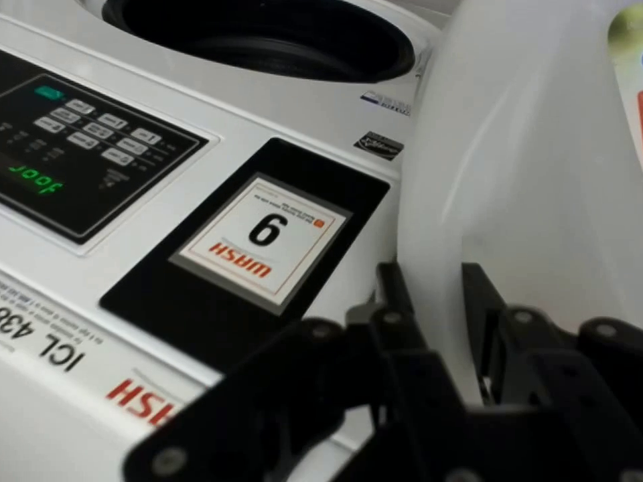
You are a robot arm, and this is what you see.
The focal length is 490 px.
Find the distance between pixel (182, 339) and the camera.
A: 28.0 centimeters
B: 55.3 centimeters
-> A
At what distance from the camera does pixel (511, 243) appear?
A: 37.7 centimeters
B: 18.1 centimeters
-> B
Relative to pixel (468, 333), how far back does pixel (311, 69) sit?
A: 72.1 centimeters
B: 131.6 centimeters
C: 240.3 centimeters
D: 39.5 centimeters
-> A
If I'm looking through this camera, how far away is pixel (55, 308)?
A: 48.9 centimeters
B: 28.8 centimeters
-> B
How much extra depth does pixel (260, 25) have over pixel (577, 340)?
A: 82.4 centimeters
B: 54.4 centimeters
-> A
